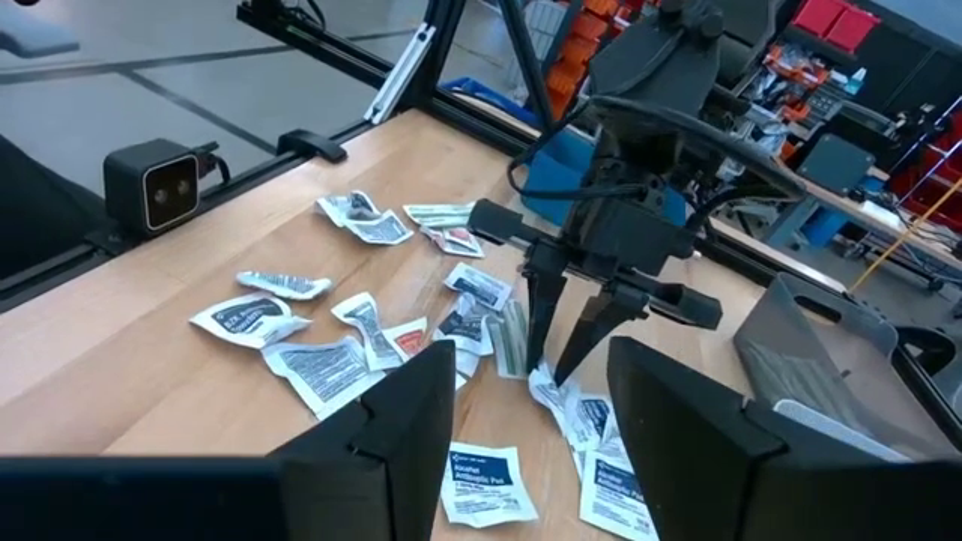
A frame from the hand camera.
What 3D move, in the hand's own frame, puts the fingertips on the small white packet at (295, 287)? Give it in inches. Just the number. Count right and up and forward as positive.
[-5.3, -2.6, 7.8]

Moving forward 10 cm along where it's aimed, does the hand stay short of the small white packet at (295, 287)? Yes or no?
yes

